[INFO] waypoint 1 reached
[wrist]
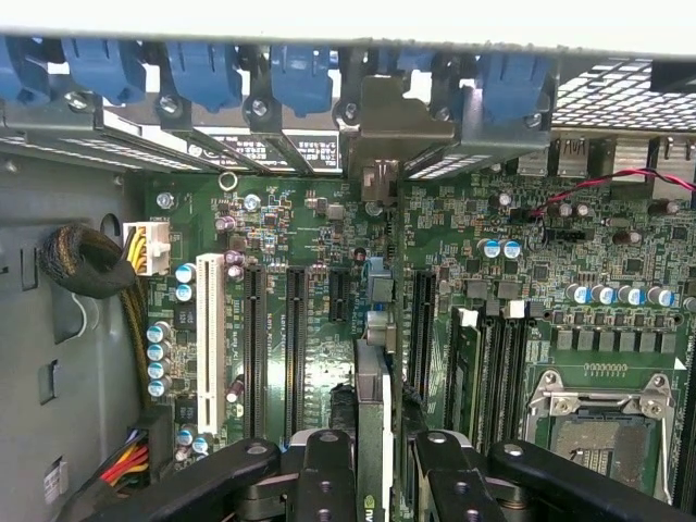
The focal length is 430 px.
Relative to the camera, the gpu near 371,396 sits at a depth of 13.3 cm.
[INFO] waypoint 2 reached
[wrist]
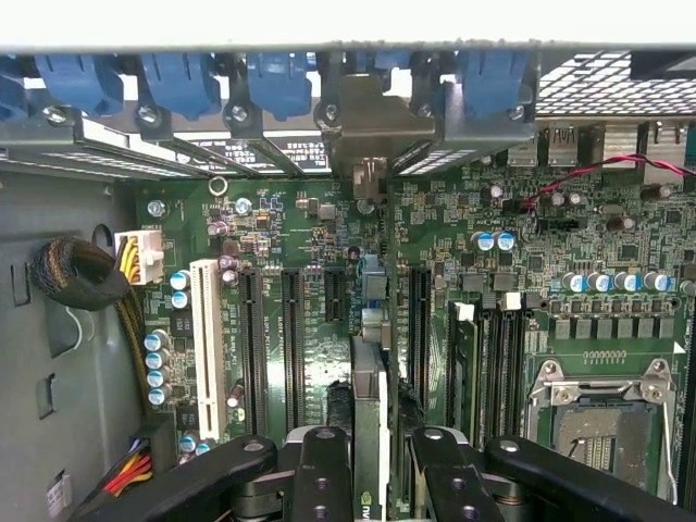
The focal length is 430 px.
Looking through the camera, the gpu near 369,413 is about 12.8 cm away.
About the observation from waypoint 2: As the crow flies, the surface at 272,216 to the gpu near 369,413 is 11.1 cm.
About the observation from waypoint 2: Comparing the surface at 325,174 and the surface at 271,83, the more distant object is the surface at 325,174.
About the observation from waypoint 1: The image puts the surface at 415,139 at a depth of 9.8 cm.
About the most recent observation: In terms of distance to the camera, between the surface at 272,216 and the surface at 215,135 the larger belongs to the surface at 272,216.
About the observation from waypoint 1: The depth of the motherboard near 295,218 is 20.6 cm.
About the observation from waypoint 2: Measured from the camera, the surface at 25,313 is 14.4 cm away.
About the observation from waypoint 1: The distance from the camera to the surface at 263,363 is 21.3 cm.
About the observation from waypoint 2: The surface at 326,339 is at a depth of 21.2 cm.
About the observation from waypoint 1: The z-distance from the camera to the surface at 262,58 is 8.9 cm.
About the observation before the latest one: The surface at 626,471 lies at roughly 22.0 cm from the camera.
